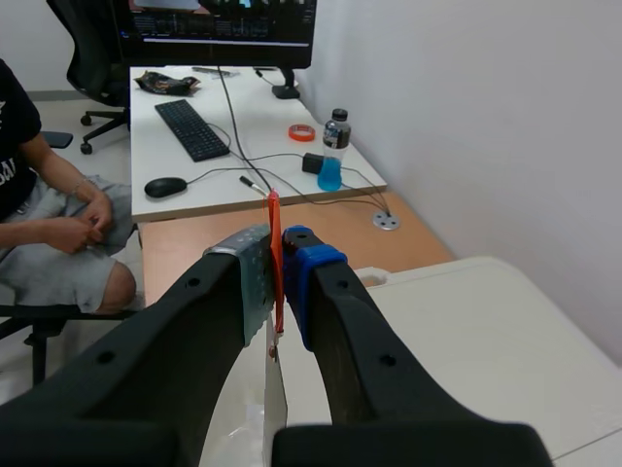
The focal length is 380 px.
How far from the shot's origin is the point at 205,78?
158.2 centimetres

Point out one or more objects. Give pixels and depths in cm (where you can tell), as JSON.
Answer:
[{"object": "mouse", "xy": [165, 185], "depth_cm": 95.7}, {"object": "seated person", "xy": [50, 225], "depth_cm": 91.8}, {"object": "orange handle", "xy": [274, 226]}, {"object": "keyboard", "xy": [192, 129], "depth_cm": 120.8}, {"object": "drink bottle", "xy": [332, 151], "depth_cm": 100.5}]

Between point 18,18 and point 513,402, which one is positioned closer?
point 513,402

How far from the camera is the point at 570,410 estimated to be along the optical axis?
422 millimetres

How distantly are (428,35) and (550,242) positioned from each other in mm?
534

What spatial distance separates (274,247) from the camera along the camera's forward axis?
0.397 feet

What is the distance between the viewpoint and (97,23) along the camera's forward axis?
6.748 feet

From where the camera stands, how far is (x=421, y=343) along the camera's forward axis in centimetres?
46.7

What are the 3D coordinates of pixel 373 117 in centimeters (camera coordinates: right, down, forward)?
(17.2, -34.4, 114.8)

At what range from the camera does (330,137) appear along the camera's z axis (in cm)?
96.5

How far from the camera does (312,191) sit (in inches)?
41.14

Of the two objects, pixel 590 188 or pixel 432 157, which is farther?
pixel 432 157

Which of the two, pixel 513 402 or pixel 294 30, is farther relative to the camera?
pixel 294 30

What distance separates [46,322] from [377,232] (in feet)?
3.283

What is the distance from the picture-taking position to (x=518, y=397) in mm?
427

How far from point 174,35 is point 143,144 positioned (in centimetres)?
34.6

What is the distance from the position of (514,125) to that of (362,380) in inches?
29.87

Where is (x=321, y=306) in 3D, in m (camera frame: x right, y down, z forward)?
(0.001, 0.018, 0.093)
